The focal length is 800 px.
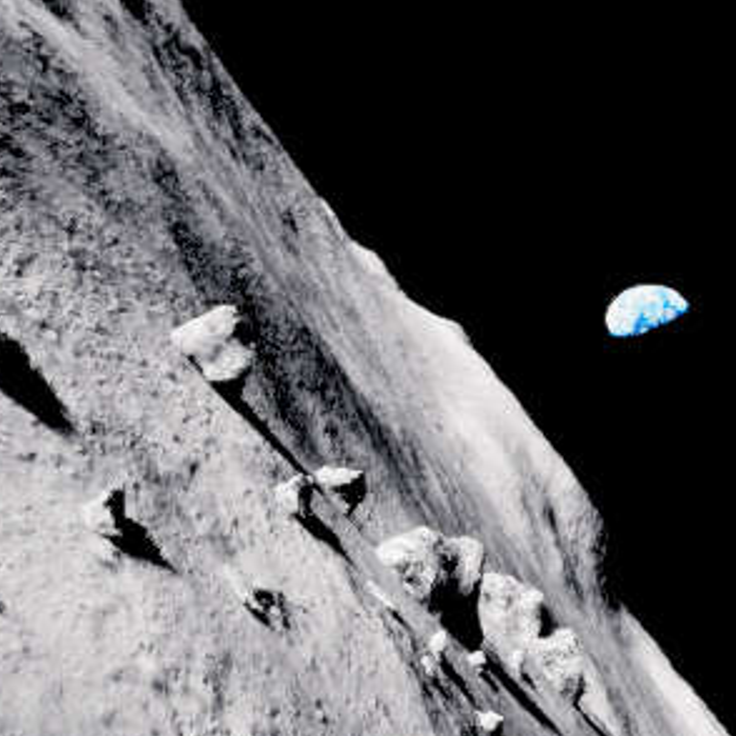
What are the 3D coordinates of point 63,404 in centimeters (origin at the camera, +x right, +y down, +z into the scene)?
(-1189, 144, 2949)

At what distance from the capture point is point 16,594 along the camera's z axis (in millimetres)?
16144

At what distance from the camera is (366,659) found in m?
35.1

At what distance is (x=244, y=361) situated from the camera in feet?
179

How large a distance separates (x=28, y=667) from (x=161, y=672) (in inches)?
208

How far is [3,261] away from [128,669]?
27245mm

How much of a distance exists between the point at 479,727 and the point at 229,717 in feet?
101

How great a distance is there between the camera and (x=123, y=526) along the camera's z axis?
2408 centimetres

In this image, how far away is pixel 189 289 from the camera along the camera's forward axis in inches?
2789

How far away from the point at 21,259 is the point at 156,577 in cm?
2366

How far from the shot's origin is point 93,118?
7542 cm

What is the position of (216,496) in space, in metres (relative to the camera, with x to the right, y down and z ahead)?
(-7.32, 6.13, 36.66)

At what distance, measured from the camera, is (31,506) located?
20780 mm

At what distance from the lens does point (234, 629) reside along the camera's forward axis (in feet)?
84.1

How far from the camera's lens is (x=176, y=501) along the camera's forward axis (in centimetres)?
3173

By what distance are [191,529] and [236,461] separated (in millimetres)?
13897

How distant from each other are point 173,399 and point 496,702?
3455cm

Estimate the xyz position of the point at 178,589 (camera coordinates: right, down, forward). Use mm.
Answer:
(-6142, 7116, 24549)
